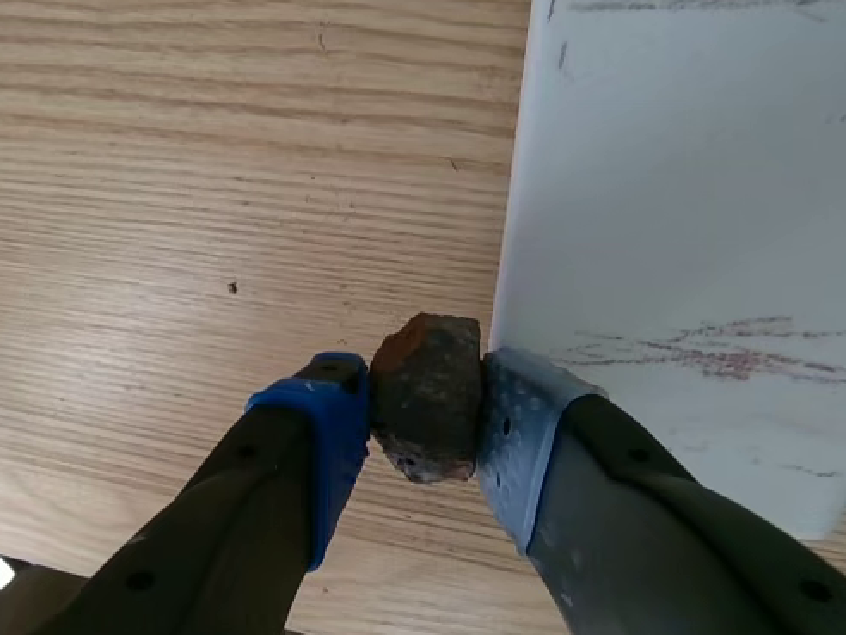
length (the brown mineral) - 1.3 inches
the brown mineral width across - 0.8 inches
depth to the brown mineral - 4.9 inches
